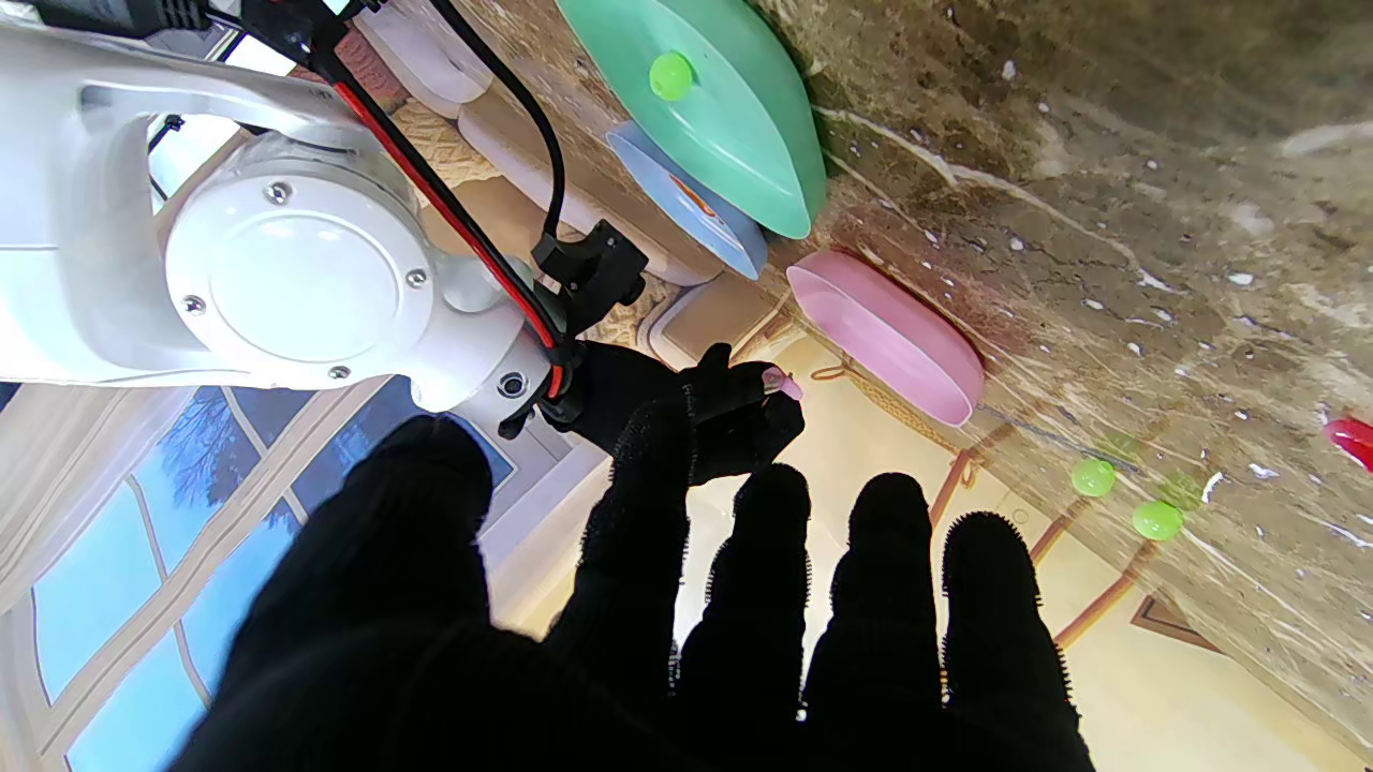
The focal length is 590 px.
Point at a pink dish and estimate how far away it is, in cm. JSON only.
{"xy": [841, 282], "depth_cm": 29.4}
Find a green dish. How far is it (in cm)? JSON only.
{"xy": [732, 76], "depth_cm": 18.1}
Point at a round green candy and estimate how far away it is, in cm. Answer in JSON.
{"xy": [1155, 516], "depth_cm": 27.7}
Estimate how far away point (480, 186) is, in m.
0.834
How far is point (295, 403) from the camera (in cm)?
75.3
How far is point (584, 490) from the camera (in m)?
0.633
